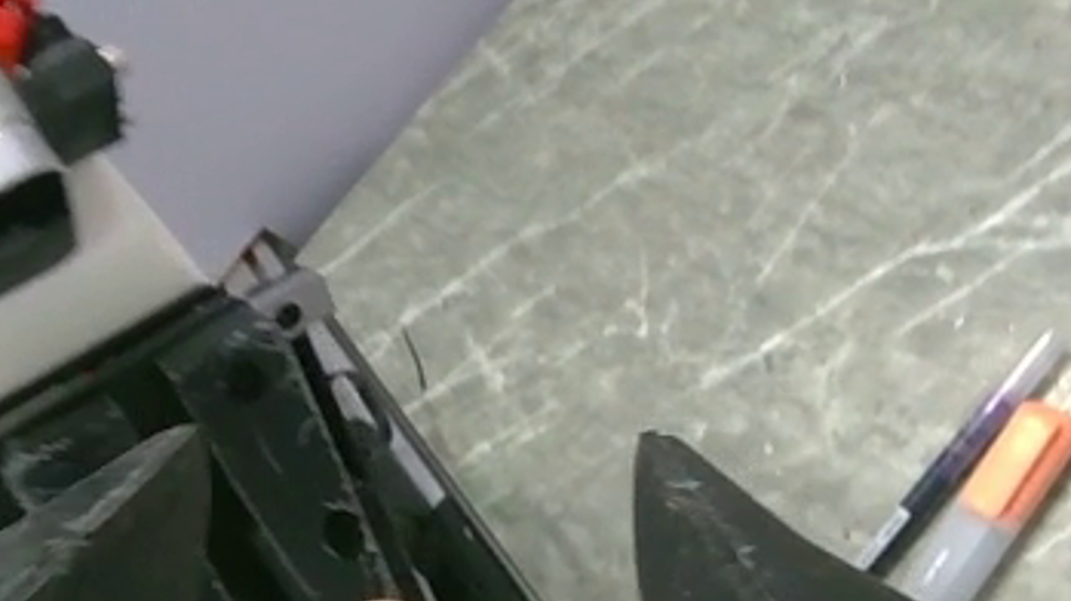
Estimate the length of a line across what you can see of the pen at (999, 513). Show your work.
Physical span ≈ 2.4 cm
Edges: (964, 488), (1024, 530)
Apparent span = √((1024 − 964)² + (530 − 488)²) = 73 px
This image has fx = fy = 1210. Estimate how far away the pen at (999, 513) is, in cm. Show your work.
Distance from the camera = focal length × physical span ÷ apparent span = 1210 × 2.4 ÷ 73 = 39.8 cm
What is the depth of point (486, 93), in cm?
72.2
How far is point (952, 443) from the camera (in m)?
0.438
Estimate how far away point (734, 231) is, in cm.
55.7
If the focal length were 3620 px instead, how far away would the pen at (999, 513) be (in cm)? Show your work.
Distance from the camera = focal length × physical span ÷ apparent span = 3620 × 2.4 ÷ 73 = 119.0 cm
